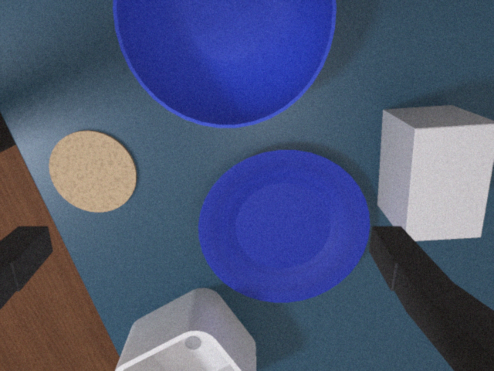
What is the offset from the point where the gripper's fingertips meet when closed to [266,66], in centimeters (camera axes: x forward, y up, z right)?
(26.4, 13.4, 3.0)

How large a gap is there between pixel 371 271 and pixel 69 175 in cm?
37.1

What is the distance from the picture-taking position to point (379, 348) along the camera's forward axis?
0.534 meters

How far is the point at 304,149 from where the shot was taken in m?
0.433

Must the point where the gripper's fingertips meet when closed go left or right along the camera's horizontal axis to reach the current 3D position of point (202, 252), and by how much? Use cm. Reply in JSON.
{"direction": "left", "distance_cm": 4.2}

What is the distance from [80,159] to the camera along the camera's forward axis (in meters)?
0.433

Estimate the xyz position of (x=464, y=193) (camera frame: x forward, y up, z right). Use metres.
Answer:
(0.358, -0.007, 0.196)

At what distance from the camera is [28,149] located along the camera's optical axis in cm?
43.3

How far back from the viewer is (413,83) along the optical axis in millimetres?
407

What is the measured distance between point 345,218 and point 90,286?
323 mm

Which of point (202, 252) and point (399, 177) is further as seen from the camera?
point (202, 252)

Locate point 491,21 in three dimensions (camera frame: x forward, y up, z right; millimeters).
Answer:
(386, 159, 237)

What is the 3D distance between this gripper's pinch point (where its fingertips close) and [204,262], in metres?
0.367

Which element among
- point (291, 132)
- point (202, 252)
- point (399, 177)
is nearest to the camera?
point (399, 177)

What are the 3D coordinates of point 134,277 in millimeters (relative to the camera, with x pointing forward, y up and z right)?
(493, -114, -139)

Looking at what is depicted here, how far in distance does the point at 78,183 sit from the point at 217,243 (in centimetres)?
16.9

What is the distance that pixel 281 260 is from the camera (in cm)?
48.0

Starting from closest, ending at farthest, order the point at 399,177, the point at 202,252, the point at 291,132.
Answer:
the point at 399,177
the point at 291,132
the point at 202,252

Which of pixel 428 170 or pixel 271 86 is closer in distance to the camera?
pixel 428 170

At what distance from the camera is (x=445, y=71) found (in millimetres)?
403

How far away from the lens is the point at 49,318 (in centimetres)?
137.4

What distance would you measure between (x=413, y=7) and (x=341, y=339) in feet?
1.323

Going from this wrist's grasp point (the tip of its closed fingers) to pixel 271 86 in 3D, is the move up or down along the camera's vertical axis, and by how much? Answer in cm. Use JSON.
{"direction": "up", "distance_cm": 11.2}

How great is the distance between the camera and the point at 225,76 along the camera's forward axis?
15.66 inches

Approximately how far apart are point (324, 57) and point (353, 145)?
121mm

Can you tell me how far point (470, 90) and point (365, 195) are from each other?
0.152 meters
